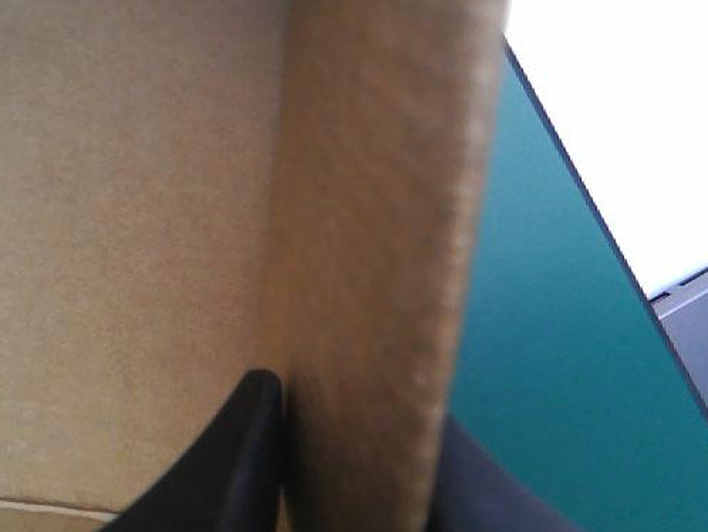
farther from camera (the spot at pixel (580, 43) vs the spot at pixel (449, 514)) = spot at pixel (580, 43)
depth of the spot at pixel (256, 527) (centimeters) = 9.1
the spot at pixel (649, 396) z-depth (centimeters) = 26.4
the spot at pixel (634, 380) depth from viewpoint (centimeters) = 26.2
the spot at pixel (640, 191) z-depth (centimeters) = 27.6
